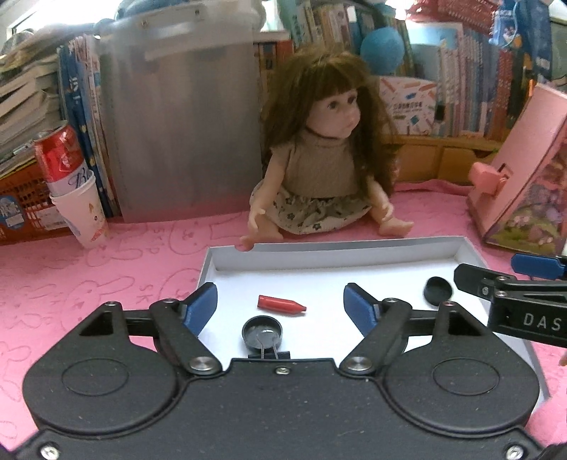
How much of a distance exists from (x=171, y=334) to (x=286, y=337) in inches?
6.42

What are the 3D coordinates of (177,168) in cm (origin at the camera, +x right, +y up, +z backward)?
(-15.4, 8.0, -35.9)

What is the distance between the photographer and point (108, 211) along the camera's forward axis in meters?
0.36

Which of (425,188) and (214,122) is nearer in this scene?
(214,122)

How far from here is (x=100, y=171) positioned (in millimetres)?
329

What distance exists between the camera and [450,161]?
16.20 inches

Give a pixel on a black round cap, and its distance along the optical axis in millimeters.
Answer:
(262, 332), 207 millimeters

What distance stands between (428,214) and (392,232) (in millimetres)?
101

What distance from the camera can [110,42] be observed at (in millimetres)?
247

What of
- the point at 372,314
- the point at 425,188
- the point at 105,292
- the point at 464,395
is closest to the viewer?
the point at 464,395

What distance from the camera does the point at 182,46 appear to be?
0.921ft

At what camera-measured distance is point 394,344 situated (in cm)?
7.0

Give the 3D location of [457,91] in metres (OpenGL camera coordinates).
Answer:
(0.319, 0.241, -0.361)

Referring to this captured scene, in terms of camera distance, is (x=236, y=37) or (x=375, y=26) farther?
(x=375, y=26)

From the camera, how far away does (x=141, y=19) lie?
0.24 metres

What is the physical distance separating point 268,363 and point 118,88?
39.1cm

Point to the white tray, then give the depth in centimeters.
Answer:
(337,247), 27.1 centimeters

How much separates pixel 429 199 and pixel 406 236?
0.13m

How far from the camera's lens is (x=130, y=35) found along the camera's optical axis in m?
0.25
